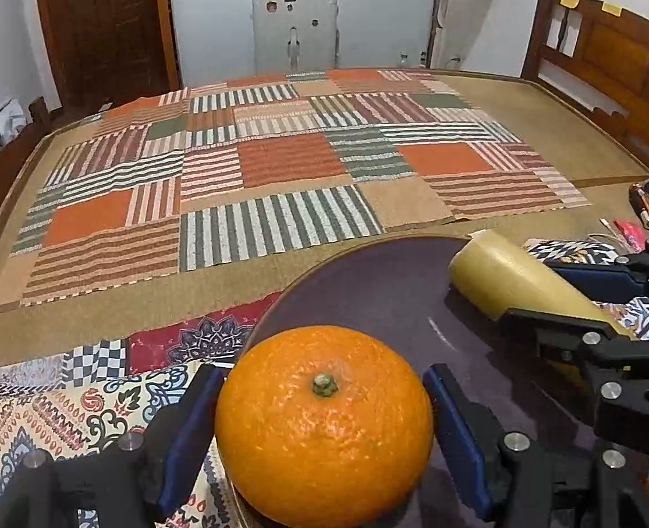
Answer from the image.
Depth to the dark plate seen at x=383, y=275, please. In cm, please. Tell me briefly.
=> I'd say 18.0 centimetres.
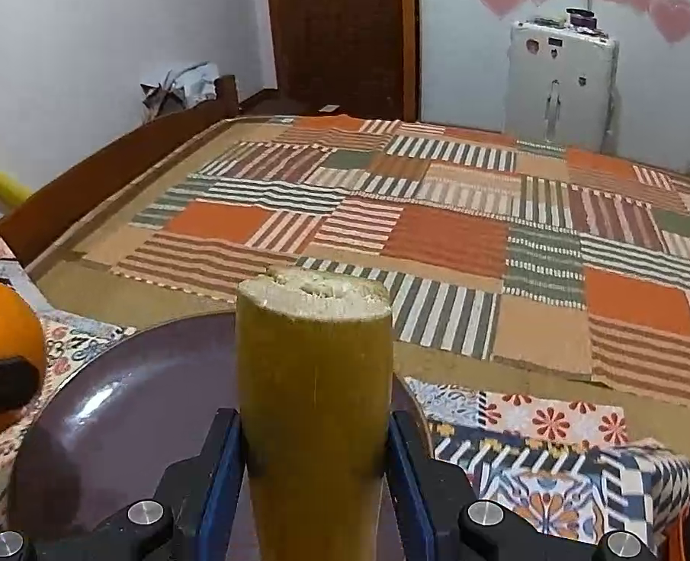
Depth to the plate seen at x=95, y=423, please. In cm, please. Tell me briefly.
=> I'd say 21.3 centimetres.
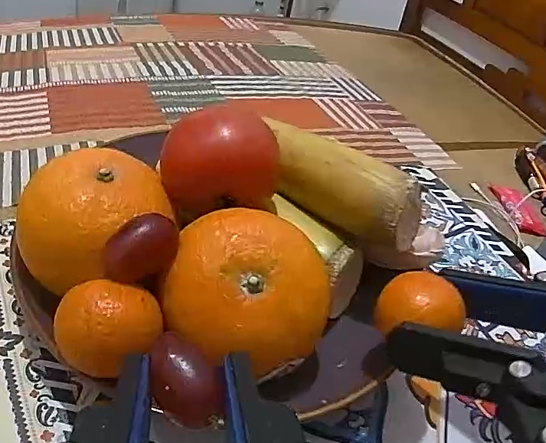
Depth to the dark plate seen at x=342, y=366, please. In cm, please. Tell me briefly.
=> I'd say 18.2 centimetres.
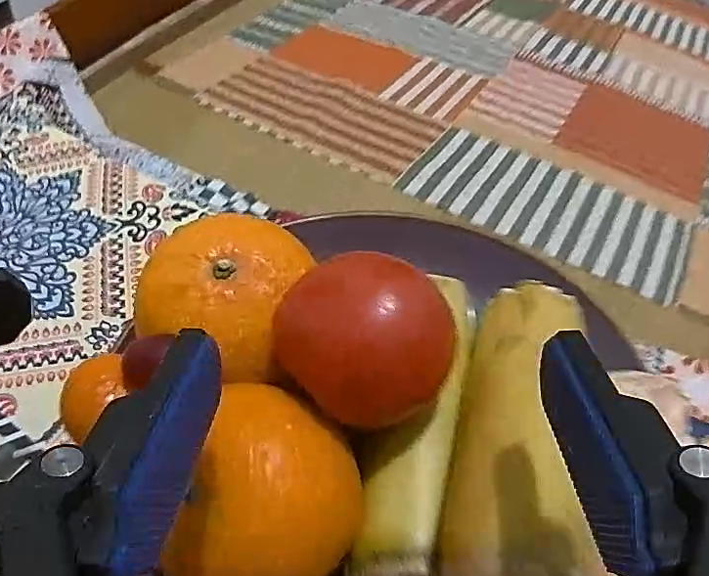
Depth to the tomato seen at x=366, y=339, please. In cm, please. Tell me briefly.
=> I'd say 15.2 centimetres.
